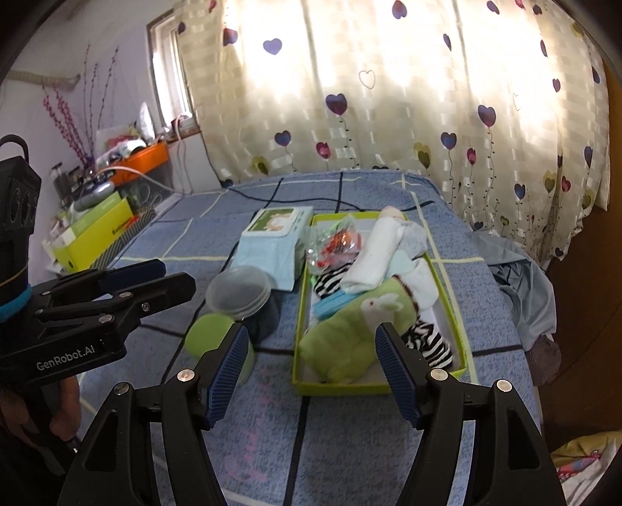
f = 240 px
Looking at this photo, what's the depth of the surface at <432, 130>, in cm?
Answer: 48.4 cm
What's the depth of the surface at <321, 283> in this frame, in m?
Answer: 0.276 m
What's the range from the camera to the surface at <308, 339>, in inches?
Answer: 7.7 in
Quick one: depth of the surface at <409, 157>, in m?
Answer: 0.585 m
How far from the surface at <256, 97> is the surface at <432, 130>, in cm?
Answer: 46.7 cm
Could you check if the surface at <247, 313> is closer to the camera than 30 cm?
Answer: Yes
